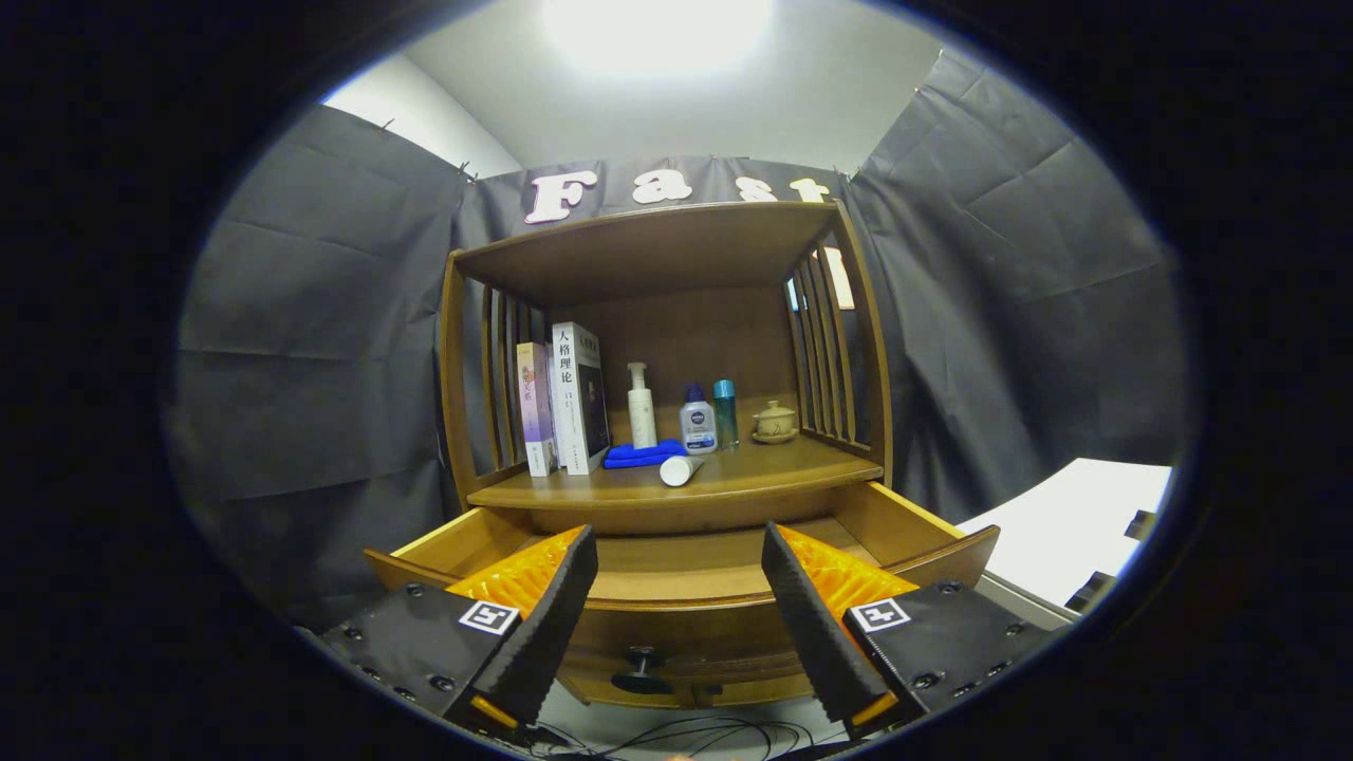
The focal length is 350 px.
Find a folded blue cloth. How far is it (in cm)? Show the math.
Pixel: (643, 455)
Opposite edges: (606, 458), (684, 450)
Span in the image = sqrt((684 - 606)**2 + (458 - 450)**2) = 78 px
Physical span ~ 12.7 cm
Depth = focal length * physical span / span in the image = 350 * 12.7 / 78 = 57.0 cm
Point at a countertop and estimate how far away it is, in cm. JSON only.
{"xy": [761, 478], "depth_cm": 40.2}
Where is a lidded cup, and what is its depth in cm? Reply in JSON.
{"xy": [775, 423], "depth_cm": 59.6}
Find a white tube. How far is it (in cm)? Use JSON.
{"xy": [681, 469], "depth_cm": 39.9}
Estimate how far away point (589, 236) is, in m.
0.398
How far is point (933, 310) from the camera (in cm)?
89.5
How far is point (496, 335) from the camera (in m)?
0.532
